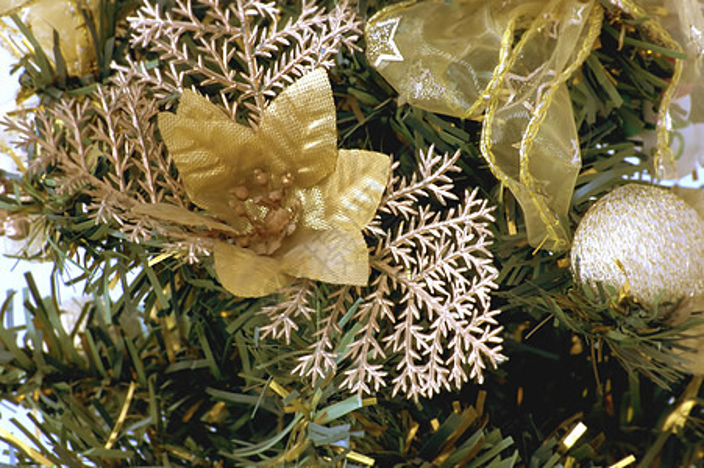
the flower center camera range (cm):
53.0
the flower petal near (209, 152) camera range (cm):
51.2
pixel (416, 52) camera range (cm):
52.5
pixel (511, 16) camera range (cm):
52.8
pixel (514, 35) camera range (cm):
53.4
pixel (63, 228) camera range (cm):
52.9
